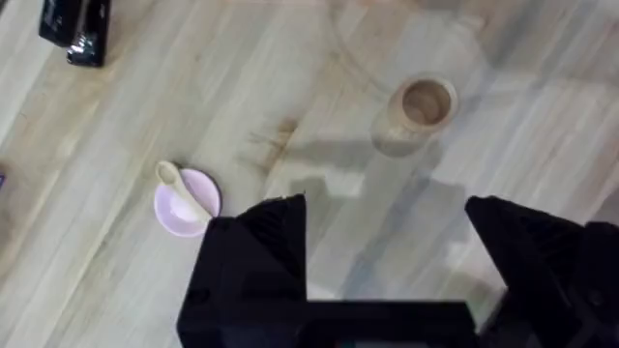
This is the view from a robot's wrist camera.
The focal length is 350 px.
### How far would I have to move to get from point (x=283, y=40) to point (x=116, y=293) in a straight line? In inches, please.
14.2 inches

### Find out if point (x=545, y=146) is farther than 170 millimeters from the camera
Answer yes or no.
yes

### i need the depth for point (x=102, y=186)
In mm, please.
426 millimeters

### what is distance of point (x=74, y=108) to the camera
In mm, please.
431 millimeters

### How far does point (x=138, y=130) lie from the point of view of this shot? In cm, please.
42.1 centimeters

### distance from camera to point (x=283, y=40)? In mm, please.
402 millimeters

